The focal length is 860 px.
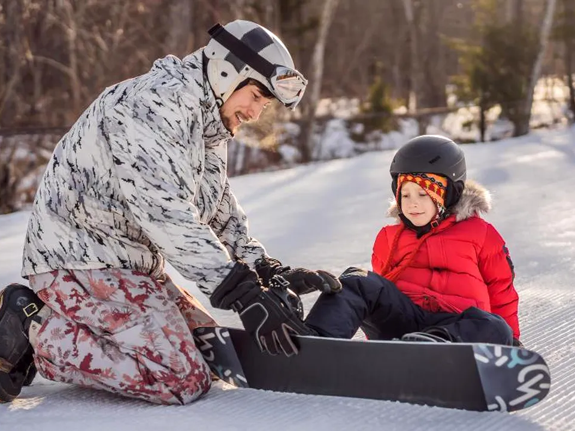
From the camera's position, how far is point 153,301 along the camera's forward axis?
2.58 m

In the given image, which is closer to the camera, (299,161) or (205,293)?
(205,293)

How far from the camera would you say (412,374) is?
7.86 feet

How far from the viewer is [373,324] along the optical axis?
2.87 meters

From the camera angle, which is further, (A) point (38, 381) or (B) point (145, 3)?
(B) point (145, 3)

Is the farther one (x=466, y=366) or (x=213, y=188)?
(x=213, y=188)

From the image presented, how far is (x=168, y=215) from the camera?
233cm

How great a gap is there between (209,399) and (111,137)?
821 millimetres

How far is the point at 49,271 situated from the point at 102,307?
0.20 m

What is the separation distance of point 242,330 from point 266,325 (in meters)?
0.23

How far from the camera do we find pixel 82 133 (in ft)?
8.27

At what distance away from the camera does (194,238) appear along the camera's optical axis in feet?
7.64

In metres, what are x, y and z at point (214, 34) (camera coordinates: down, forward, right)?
(-0.54, 2.54, -0.22)

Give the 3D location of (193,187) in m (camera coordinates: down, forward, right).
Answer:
(-0.08, 2.42, -0.27)

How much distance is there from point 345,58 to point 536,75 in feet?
54.1

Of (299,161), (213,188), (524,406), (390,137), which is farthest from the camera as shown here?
(390,137)

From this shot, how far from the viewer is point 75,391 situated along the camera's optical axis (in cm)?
266

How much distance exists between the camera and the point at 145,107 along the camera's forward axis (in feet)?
7.95

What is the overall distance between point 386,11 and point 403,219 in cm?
3401

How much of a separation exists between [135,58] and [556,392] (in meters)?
15.8

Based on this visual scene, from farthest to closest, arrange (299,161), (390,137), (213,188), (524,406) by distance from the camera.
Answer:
(390,137)
(299,161)
(213,188)
(524,406)

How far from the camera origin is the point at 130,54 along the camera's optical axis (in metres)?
18.4

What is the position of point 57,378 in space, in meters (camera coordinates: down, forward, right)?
(0.49, 2.55, -0.69)
